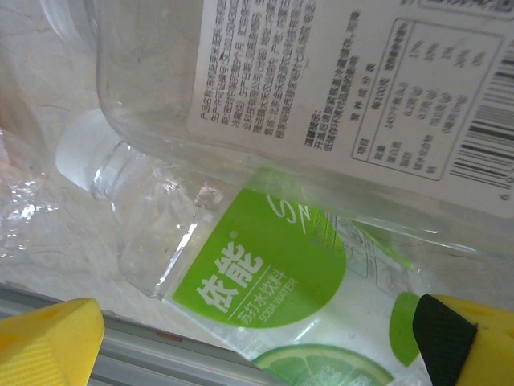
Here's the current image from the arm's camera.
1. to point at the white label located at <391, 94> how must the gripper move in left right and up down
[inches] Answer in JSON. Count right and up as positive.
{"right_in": 1.2, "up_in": 2.4}
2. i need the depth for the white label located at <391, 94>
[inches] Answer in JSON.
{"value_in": 2.8}
